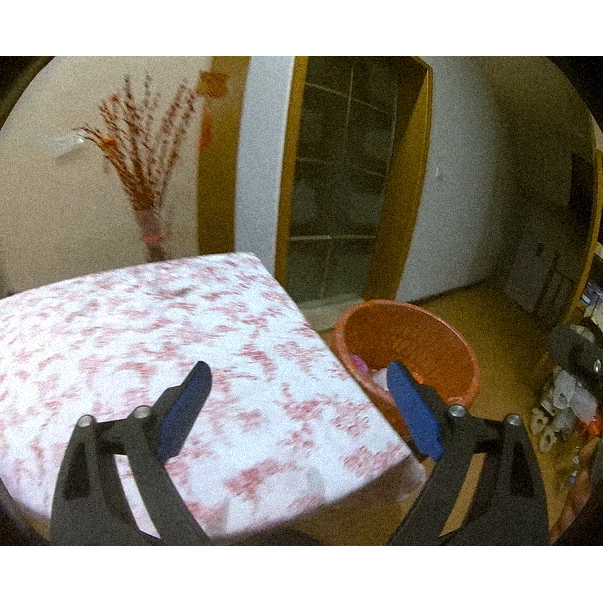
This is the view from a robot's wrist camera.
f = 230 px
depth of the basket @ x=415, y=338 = 48.2 cm
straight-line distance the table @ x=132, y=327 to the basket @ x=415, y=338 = 56.7 cm
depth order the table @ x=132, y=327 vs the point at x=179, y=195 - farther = the point at x=179, y=195
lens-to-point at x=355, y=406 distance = 24.3 cm
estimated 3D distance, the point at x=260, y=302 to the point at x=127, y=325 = 24.2 cm
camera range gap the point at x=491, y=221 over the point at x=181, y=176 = 146.0 cm
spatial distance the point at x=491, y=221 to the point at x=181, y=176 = 342.1 cm
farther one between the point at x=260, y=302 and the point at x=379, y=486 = the point at x=260, y=302
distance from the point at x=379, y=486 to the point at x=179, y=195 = 101.9 cm
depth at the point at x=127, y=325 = 30.5 cm
